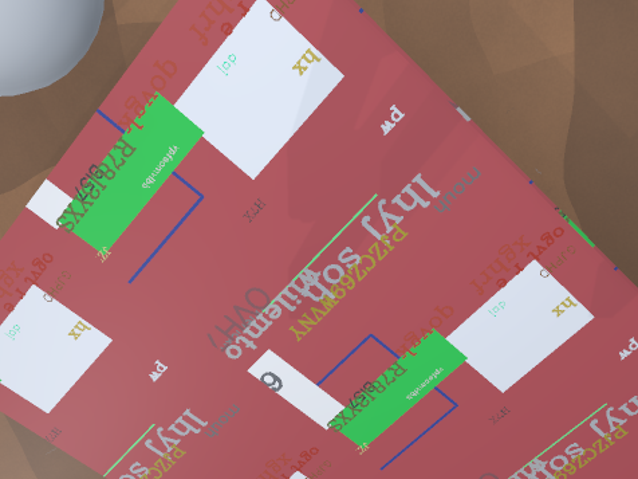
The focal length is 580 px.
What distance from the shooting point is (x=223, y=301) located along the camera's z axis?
6.41 inches

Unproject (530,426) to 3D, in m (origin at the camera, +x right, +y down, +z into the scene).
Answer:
(0.065, 0.058, 0.179)

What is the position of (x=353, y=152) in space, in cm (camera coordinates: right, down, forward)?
(0.9, -2.2, 14.9)

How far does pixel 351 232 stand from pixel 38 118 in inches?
4.12

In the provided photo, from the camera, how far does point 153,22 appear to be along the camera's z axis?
17.1 centimetres

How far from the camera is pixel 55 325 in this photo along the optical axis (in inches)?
6.48

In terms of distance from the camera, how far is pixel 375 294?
16.3 centimetres

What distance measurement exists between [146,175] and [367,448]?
4.19 inches

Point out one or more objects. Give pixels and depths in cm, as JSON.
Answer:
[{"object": "book", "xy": [335, 315], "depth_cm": 16.5}]

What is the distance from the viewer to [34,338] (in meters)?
0.166

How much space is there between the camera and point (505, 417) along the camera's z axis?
178 millimetres

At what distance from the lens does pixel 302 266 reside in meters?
0.160

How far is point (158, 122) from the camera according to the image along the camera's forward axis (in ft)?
0.479
